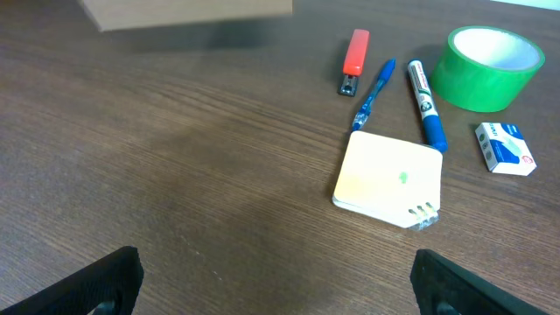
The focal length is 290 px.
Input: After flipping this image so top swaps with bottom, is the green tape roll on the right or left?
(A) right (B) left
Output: A
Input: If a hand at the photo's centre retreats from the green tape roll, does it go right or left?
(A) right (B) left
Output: B
